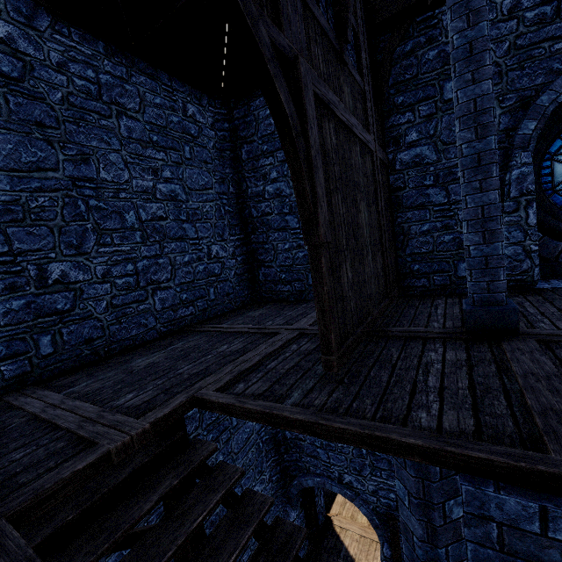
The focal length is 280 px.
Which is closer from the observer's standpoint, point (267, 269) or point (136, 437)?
point (136, 437)

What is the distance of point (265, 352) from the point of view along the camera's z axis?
4.00 m

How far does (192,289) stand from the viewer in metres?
6.74

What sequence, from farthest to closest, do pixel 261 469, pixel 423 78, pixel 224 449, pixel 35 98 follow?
1. pixel 261 469
2. pixel 224 449
3. pixel 423 78
4. pixel 35 98

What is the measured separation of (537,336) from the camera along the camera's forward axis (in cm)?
322

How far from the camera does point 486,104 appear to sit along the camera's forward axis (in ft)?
10.5

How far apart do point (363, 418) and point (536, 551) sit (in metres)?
1.09

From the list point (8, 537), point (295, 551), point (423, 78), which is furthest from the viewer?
point (423, 78)

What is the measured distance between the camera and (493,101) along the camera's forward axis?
3.19m

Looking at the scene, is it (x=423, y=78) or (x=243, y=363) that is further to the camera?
(x=423, y=78)

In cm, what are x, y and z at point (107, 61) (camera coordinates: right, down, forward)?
(-333, -422, 539)

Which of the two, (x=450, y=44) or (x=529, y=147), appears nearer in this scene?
(x=450, y=44)

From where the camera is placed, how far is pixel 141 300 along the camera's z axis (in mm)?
5641

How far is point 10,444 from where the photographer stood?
8.51ft

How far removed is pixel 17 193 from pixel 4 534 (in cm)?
439

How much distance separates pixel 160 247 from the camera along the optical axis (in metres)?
6.08

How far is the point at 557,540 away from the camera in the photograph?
1479 millimetres

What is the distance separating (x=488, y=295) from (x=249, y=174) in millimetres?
6725

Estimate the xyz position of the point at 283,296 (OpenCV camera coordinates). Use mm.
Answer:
(65, 455, 8320)

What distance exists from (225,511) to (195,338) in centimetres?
500

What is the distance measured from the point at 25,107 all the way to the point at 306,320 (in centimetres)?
567

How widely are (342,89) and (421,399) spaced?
391cm

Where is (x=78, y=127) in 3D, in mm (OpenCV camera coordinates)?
(-3523, -2667, 4891)
